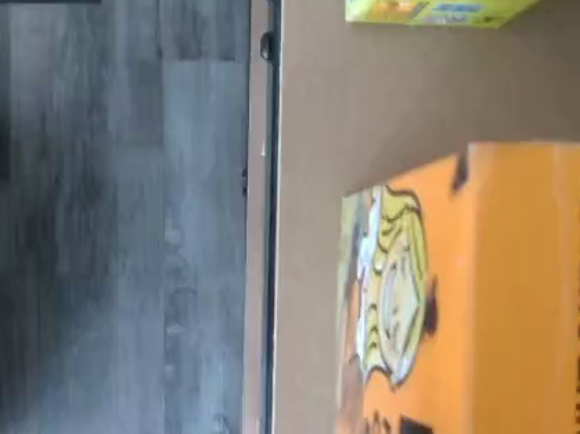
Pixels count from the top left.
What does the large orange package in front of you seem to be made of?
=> Thin cardboard
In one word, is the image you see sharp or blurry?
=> Blurry
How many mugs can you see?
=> There are no mugs in view.
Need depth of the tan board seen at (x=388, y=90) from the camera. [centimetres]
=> 26.1
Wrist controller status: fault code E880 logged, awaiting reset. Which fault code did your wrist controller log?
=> E880
